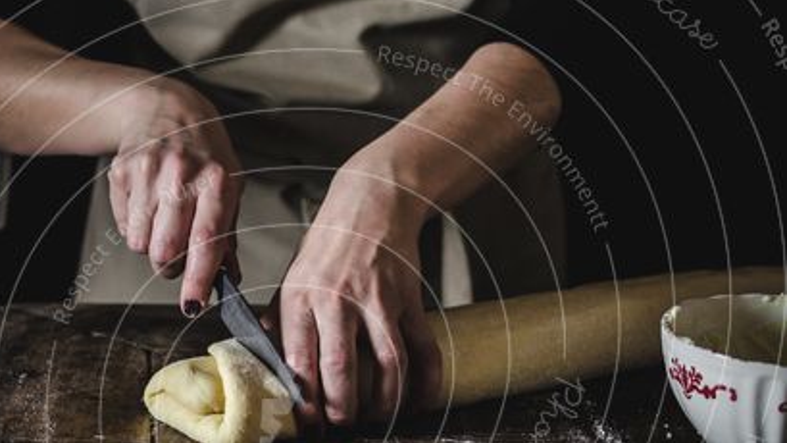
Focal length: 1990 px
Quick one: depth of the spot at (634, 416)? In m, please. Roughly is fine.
Roughly 1.44 m from the viewpoint.
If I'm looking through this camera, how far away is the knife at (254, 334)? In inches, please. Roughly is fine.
Its depth is about 55 in.
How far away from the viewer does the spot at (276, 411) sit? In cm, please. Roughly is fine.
The depth is 136 cm.
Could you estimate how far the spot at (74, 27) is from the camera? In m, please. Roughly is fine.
Depth: 1.75 m.
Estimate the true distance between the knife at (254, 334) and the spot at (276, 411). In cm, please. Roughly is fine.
It comes to 8 cm.
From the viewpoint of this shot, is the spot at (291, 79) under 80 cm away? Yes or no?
no
